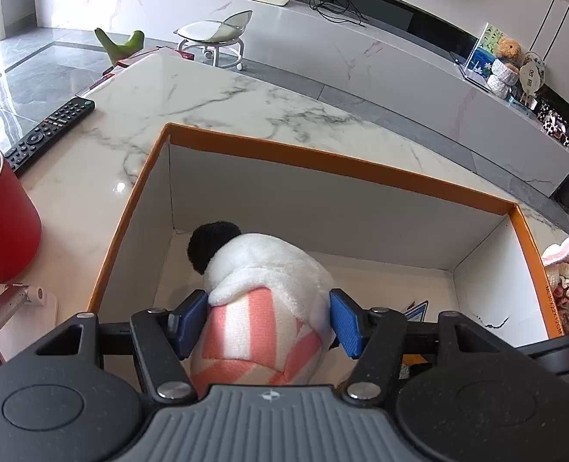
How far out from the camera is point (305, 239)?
27.7 centimetres

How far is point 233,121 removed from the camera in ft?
1.291

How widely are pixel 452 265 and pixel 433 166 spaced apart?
195mm

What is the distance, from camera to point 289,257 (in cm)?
14.7

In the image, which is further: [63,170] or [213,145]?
[63,170]

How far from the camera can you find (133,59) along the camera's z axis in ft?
1.875

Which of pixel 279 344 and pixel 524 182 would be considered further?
pixel 524 182

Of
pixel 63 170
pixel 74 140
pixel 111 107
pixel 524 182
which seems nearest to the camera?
pixel 63 170

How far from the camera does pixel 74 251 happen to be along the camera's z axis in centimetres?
23.8

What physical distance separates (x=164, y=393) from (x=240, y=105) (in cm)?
41.7

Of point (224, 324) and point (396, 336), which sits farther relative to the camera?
point (224, 324)

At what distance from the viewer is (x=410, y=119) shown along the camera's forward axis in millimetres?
1377

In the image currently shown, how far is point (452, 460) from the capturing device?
0.038 meters

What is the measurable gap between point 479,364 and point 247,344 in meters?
0.079

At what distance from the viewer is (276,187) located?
0.227 m

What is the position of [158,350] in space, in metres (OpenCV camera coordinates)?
(-0.033, 0.032, 0.078)

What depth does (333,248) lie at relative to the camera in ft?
0.945

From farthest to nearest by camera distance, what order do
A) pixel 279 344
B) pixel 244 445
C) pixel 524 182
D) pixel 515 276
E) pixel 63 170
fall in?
pixel 524 182 > pixel 63 170 > pixel 515 276 > pixel 279 344 > pixel 244 445

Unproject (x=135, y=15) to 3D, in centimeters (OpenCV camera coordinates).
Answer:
(-77.9, -113.6, 129.3)

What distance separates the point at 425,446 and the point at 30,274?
0.293m

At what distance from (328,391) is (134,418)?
40 mm

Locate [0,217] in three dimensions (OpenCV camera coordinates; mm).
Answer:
(-205, -7, 166)

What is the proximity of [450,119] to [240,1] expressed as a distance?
110.1cm
